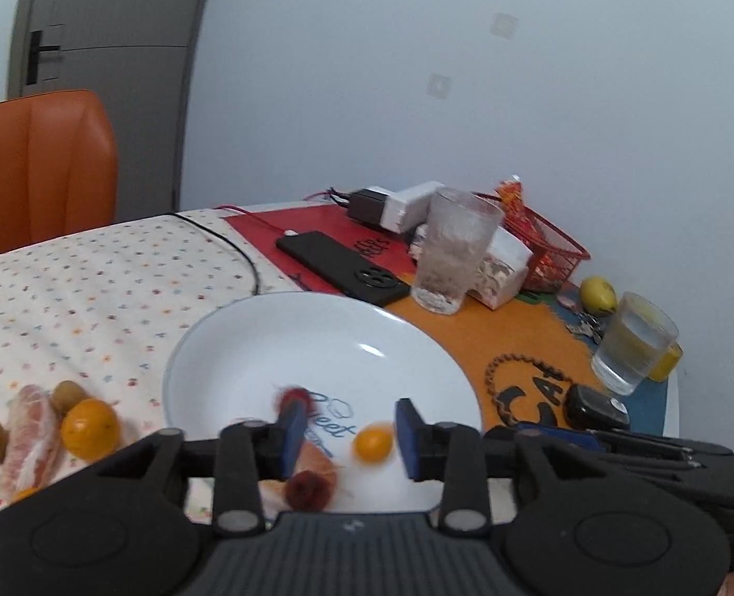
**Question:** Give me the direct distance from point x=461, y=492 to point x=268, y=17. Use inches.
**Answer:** about 56.9 in

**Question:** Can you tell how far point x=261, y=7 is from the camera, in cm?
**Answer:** about 105.2 cm

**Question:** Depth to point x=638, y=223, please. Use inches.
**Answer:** about 21.6 in

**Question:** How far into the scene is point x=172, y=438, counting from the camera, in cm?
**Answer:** about 8.8 cm

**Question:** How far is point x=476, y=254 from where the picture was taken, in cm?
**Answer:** about 39.0 cm

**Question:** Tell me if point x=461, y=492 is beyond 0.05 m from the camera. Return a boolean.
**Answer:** true

